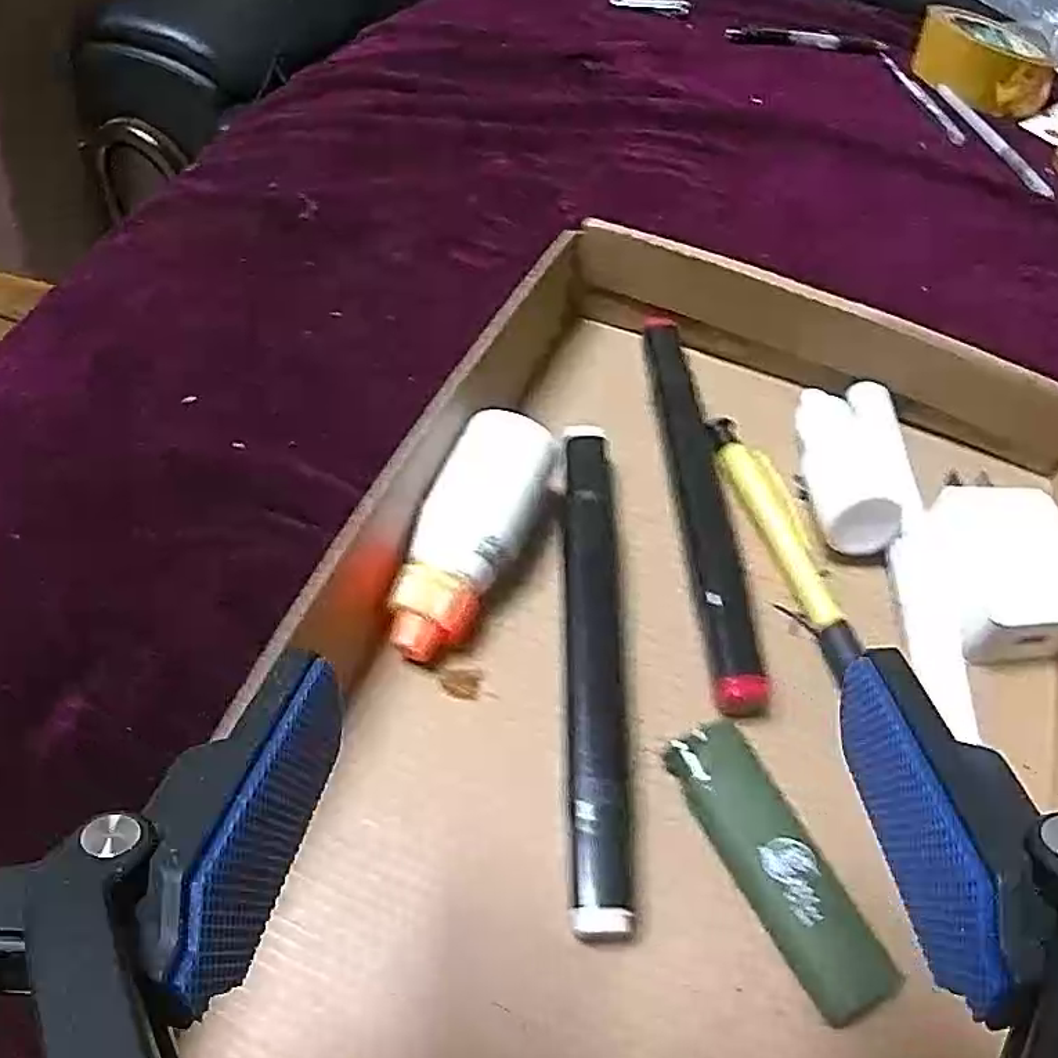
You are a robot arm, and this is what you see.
**Question:** How wide is the white glue bottle, for grasping purposes? (Unit: cm) Answer in a sentence.
**Answer:** The estimated width of the white glue bottle is 2.8 cm.

**Question:** Which is nearest the camera out of the short white tube and the green lighter? Answer in a sentence.
**Answer:** Comparing the short white tube and the green lighter, the smaller distance from the camera belongs to the green lighter.

**Question:** Which one is more distant from the lens: the purple tablecloth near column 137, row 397 or the white glue bottle? Answer in a sentence.
**Answer:** Comparing the purple tablecloth with the white glue bottle, the object at greater depth is the purple tablecloth.

**Question:** what depth is the yellow pen at
(Unit: cm) Answer in a sentence.
**Answer:** The picture puts the yellow pen at a depth of 23.9 cm.

**Question:** Let me know the depth of the white charger block. (Unit: cm) Answer in a sentence.
**Answer:** Relative to the camera, the white charger block sits at a depth of 21.9 cm.

